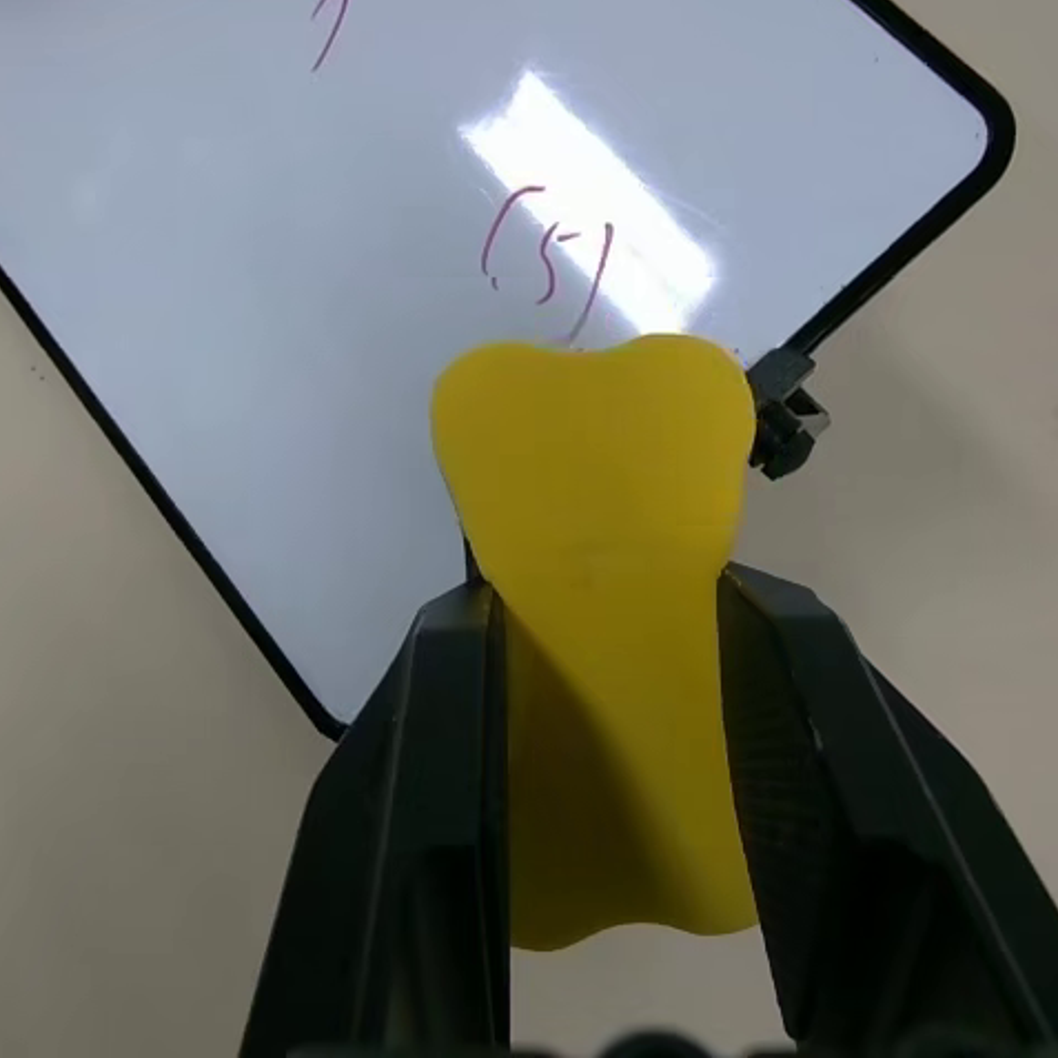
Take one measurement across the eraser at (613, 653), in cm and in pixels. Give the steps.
Physical span ≈ 6.3 cm
Edges: (586, 351), (638, 921)
Apparent span = √((638 - 586)² + (921 - 351)²) = 572 px
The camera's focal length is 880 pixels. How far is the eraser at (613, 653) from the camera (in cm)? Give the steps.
Depth = focal length × physical span / apparent span = 880 × 6.3 / 572 = 9.7 cm
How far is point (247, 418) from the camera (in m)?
0.188
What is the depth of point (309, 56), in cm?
18.3
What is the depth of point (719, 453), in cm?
9.9
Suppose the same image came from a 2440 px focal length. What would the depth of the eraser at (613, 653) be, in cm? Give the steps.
Depth = focal length × physical span / apparent span = 2440 × 6.3 / 572 = 26.9 cm
